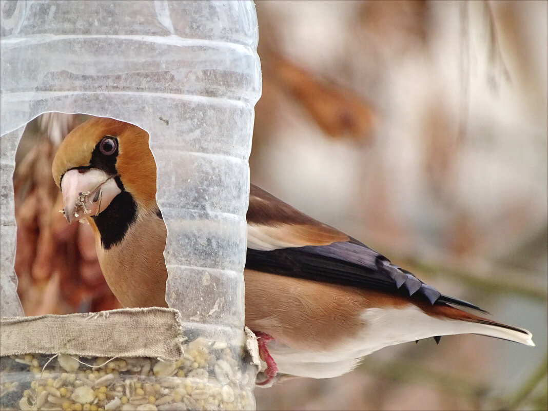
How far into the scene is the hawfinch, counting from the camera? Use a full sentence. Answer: Measured from the camera, the hawfinch is 36.1 centimetres away.
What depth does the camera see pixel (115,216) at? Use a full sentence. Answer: Relative to the camera, pixel (115,216) sits at a depth of 32.5 centimetres.
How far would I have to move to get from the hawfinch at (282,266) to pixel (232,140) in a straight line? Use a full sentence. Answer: The vector from the hawfinch at (282,266) to pixel (232,140) has a length of 5.6 centimetres.
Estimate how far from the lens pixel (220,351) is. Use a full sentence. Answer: The depth of pixel (220,351) is 31.2 centimetres.
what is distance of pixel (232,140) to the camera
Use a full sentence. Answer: Seen from the camera, pixel (232,140) lies at a depth of 32.2 centimetres.
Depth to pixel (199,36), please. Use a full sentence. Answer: The z-distance from the camera to pixel (199,36) is 32.0 centimetres.
